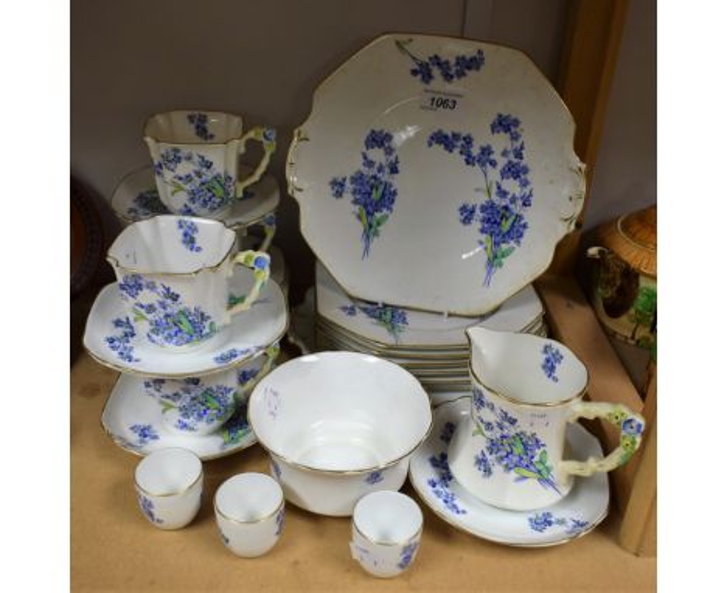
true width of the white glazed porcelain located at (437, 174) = 23.0 cm
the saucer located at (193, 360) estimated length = 14.3 cm
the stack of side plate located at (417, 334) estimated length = 17.7 cm
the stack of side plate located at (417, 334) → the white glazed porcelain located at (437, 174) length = 13.1 cm
